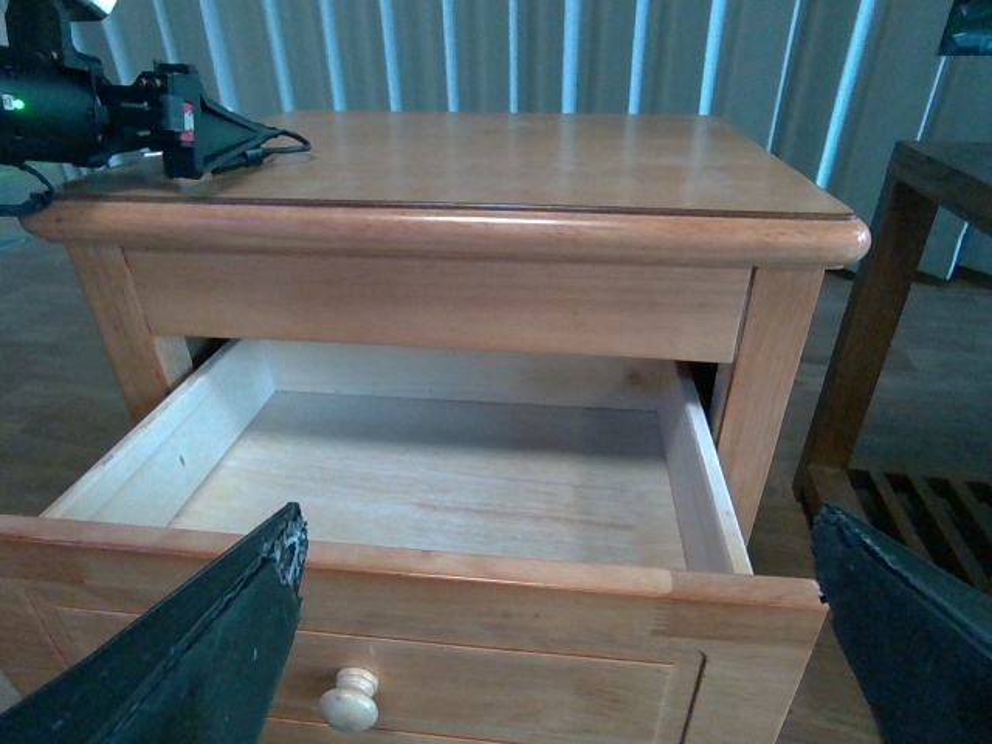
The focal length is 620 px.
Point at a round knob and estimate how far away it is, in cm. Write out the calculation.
Location: (349, 709)
Edges: (320, 699), (372, 699)
Apparent size = 372 - 320 = 52 px
True size ≈ 2.2 cm
Distance = focal length * true size / apparent size = 620 * 2.2 / 52 = 26.2 cm
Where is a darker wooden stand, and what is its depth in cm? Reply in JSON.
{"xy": [938, 515], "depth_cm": 75.8}
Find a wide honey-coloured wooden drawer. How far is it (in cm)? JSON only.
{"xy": [518, 603], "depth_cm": 23.7}
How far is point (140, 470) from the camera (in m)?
0.37
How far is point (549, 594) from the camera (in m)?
0.23
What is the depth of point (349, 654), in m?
0.27
